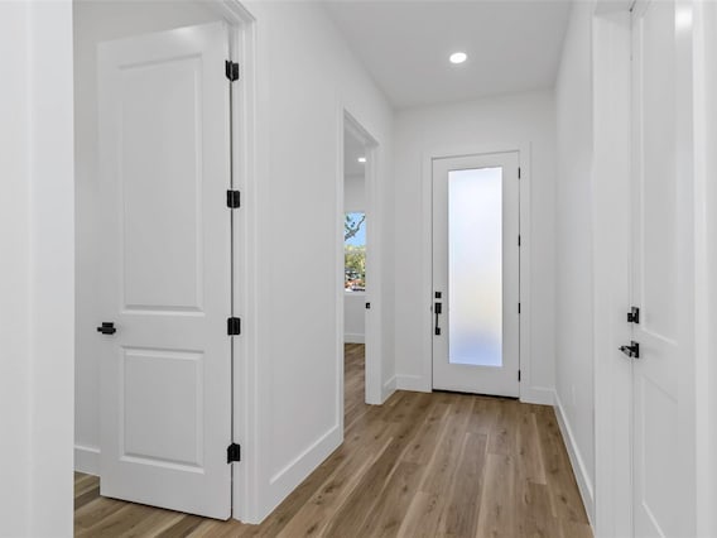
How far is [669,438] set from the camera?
1.32 metres

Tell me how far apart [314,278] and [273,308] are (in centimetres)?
50

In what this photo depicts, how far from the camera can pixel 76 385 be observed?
258 cm

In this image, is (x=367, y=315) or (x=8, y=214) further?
(x=367, y=315)

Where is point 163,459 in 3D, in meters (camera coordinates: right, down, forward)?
(-0.98, 0.96, 2.13)

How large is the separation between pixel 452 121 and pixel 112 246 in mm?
3215

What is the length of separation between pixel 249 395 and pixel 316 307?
75 cm

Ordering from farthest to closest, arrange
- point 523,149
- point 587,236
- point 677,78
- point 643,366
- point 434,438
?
point 523,149 > point 434,438 > point 587,236 > point 643,366 > point 677,78

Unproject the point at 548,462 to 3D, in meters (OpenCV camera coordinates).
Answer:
(1.22, 1.24, 2.58)

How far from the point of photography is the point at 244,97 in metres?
1.99

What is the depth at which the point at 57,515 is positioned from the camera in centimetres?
106

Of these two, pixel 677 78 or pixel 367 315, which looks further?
pixel 367 315

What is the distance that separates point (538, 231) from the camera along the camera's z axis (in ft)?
12.4

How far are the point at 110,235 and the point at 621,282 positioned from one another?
99.2 inches

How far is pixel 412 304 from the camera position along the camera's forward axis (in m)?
4.24

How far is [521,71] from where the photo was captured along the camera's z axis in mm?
3449

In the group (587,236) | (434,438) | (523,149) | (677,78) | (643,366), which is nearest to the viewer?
(677,78)

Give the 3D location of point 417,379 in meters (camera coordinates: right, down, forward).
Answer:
(0.61, 1.13, 4.20)

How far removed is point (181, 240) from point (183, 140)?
0.49m

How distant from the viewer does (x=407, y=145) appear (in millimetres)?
4267

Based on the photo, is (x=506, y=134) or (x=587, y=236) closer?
(x=587, y=236)

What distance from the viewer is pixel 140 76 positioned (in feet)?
7.10

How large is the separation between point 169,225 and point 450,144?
2.90 meters
